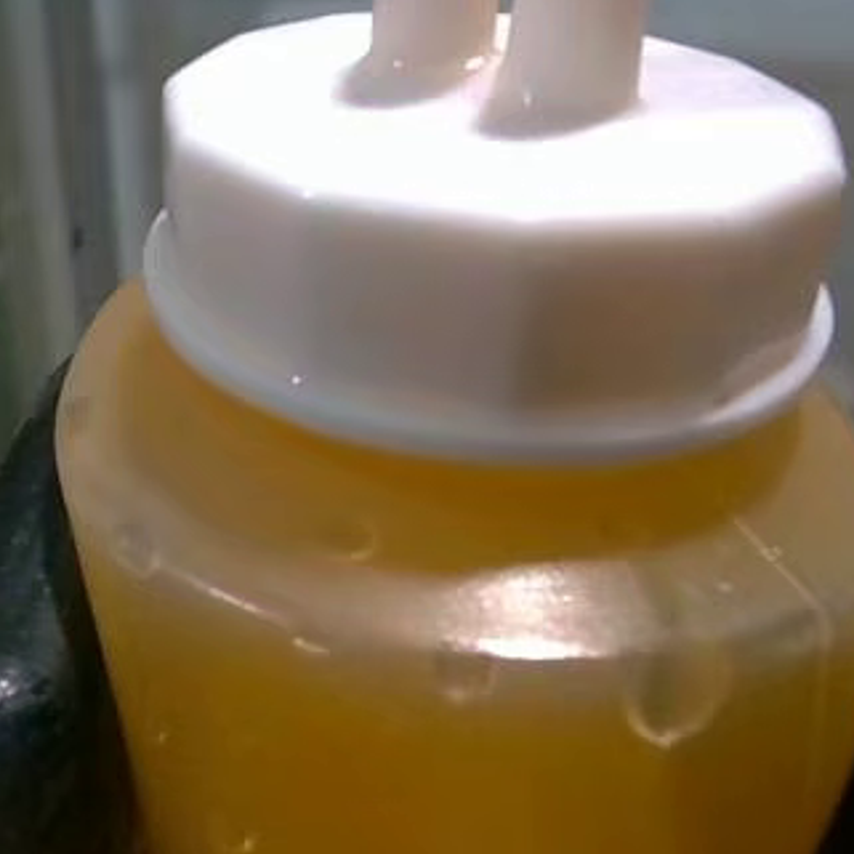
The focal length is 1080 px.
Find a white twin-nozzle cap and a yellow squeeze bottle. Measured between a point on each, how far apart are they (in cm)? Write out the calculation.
White twin-nozzle cap: pixel (456, 230), depth ≈ 5.3 cm
Yellow squeeze bottle: pixel (474, 512), depth ≈ 5.6 cm
Difference in the image plane ≈ 1.5 cm
Depth difference = 5.6 − 5.3 = 0.3 cm
Total distance = √(difference in the image plane² + depth difference²) = √(1.5² + 0.3²) = 1.5 cm
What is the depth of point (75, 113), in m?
0.40
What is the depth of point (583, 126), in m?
0.06
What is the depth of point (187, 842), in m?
0.06
